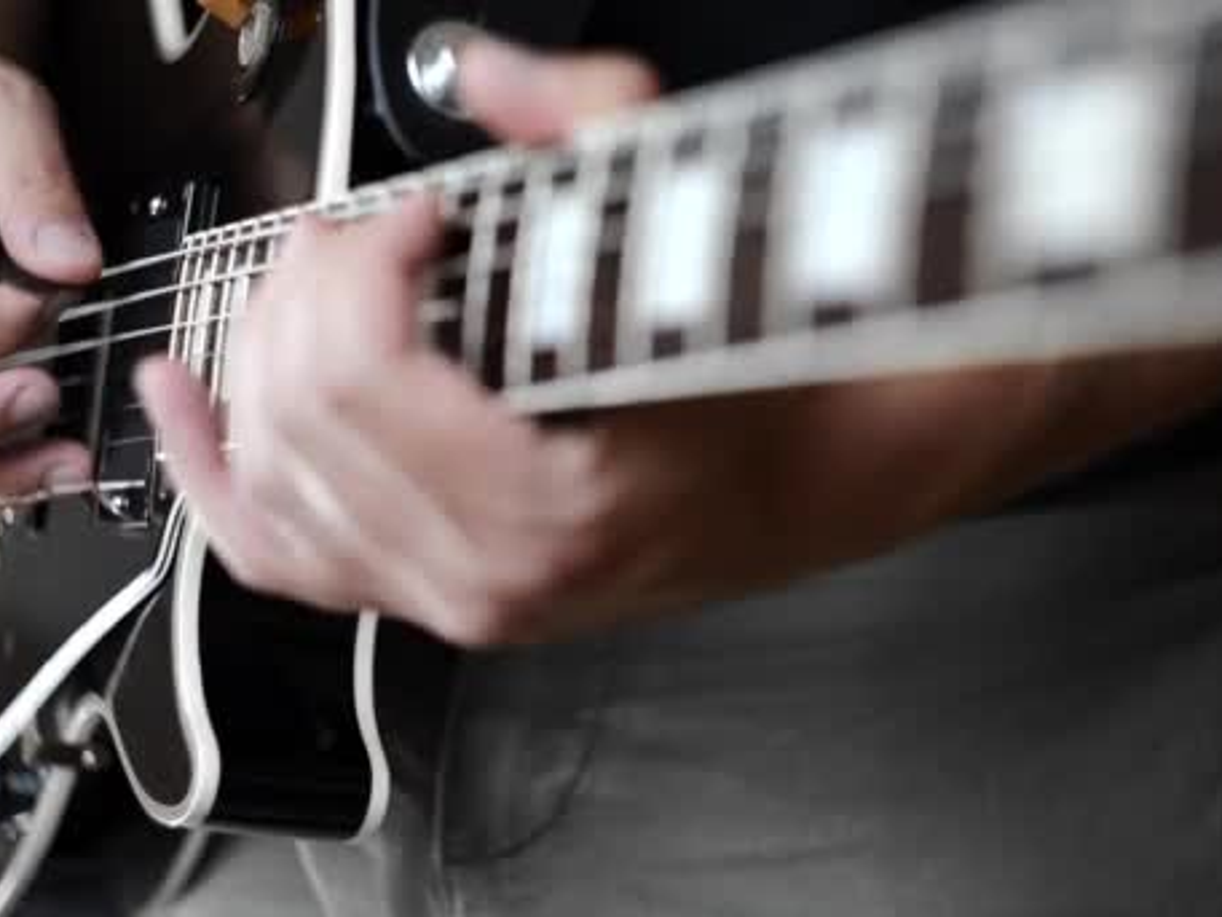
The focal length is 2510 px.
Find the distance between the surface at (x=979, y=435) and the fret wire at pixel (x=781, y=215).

110 mm

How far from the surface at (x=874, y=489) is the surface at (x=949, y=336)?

106 mm

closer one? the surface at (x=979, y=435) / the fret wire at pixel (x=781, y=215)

The fret wire at pixel (x=781, y=215)

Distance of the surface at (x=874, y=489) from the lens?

600 mm

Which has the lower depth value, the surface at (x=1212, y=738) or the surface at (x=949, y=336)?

The surface at (x=949, y=336)

